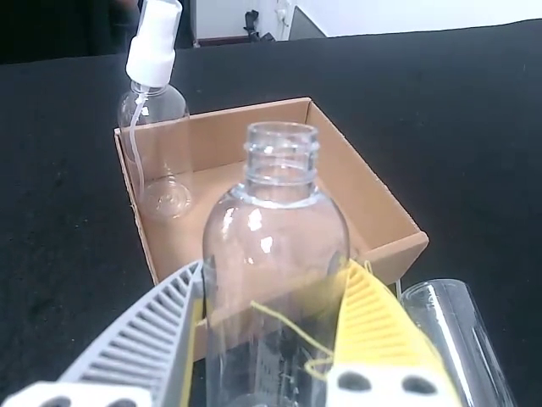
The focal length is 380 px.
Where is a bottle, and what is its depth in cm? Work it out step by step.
Pixel: (153, 110)
Endpoints: (118, 112), (187, 107)
Size in the image = √((187 - 118)² + (112 - 107)²) = 69 px
Physical size ≈ 3.8 cm
Distance = focal length × physical size / size in the image = 380 × 3.8 / 69 = 20.9 cm
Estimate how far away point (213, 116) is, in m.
0.28
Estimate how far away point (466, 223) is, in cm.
32.0
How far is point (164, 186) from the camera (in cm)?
25.4
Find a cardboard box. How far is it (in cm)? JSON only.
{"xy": [178, 239], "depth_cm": 27.7}
